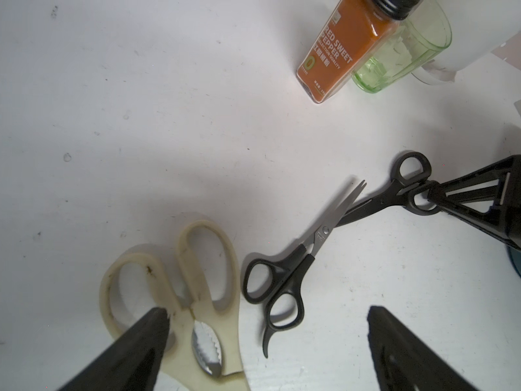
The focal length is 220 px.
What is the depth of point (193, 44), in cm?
20.2
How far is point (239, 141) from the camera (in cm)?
19.5
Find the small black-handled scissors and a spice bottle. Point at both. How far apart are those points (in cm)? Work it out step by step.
Small black-handled scissors: pixel (288, 270), depth ≈ 17.7 cm
Spice bottle: pixel (362, 22), depth ≈ 16.5 cm
Offset across the image ≈ 18.7 cm
Depth offset = 17.7 − 16.5 = 1.2 cm
Distance = √(offset across the image² + depth offset²) = √(18.7² + 1.2²) = 18.7 cm
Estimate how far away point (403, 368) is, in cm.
7.3
